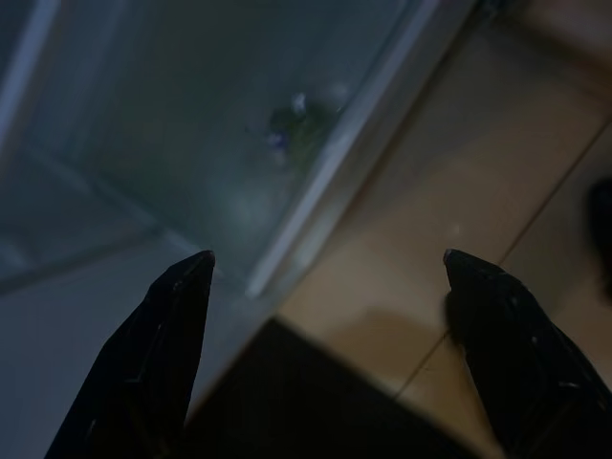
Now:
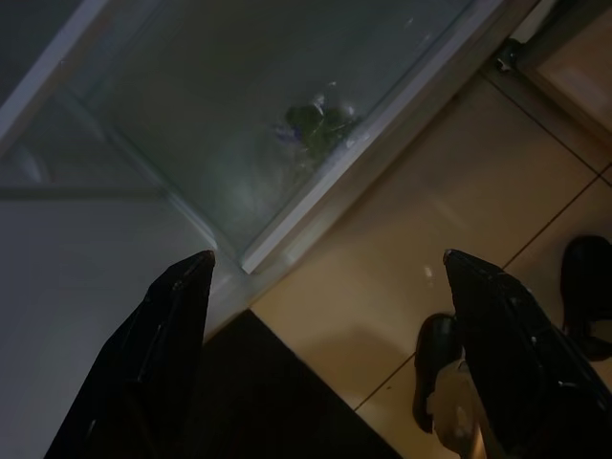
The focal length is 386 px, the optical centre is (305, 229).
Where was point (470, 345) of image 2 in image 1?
on the gripper
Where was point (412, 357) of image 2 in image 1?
[447, 334]
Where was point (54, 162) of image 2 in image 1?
[38, 238]
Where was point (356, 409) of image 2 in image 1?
[400, 391]
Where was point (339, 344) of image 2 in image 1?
[371, 334]
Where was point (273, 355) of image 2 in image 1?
[308, 356]
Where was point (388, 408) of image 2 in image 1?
[431, 388]
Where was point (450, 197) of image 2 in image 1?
[456, 166]
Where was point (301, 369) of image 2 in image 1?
[338, 365]
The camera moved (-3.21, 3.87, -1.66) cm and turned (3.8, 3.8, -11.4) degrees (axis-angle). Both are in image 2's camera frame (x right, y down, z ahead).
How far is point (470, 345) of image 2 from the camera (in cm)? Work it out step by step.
Same point in image 1: it moves with the camera, so can't triangulate
Depth ≈ 9.5 cm
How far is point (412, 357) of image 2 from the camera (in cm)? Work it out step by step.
Same point in image 1: (447, 334)
Lens distortion: small
Without the rotation = (447, 334) rotated by (-3.8, -3.8, 11.4) degrees = (396, 383)
Shift in y = 383 − 357 = 26 px
Pixels from centre = 383 − 229 = 154 px
Depth = (focal length × move down − pixels from centre × move ahead) ÷ shift = (386 × 3.87 − 154 × (-1.66)) ÷ 26 = (1493.82 − (-255.64)) ÷ 26 = 1749.46 ÷ 26 = 67.3 cm
